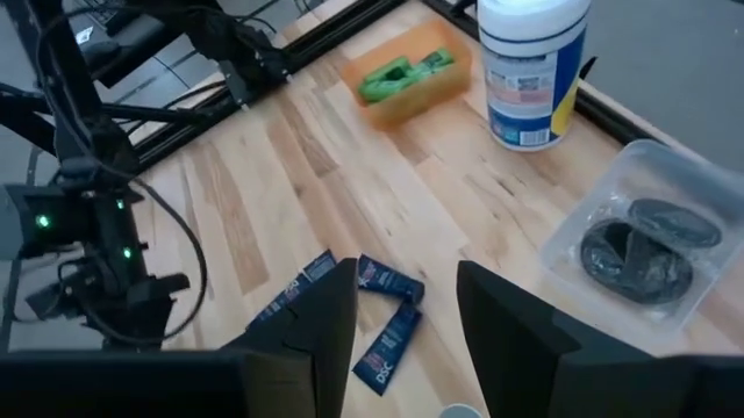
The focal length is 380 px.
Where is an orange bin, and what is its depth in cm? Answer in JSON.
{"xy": [430, 36], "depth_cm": 63.6}
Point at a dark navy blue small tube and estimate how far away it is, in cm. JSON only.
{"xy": [376, 367], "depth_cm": 43.0}
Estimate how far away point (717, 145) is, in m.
1.299
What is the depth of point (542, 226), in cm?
45.8
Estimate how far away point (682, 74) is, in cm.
147.3
